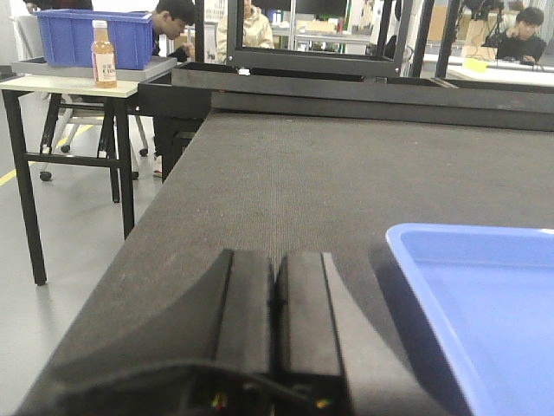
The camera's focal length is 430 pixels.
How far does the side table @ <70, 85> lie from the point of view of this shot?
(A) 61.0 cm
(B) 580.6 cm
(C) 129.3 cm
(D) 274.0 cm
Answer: (C) 129.3 cm
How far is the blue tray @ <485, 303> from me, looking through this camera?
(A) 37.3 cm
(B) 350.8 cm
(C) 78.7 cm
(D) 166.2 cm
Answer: (A) 37.3 cm
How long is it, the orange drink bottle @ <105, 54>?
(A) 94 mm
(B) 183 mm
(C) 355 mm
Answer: (B) 183 mm
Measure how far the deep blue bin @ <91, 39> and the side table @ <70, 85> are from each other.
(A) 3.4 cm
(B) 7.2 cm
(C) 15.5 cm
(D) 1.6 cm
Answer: (C) 15.5 cm
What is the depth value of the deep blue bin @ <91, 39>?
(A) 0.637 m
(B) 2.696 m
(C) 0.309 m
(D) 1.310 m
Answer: (D) 1.310 m
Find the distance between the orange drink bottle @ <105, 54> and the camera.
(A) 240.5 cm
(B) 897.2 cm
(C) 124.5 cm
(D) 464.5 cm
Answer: (C) 124.5 cm
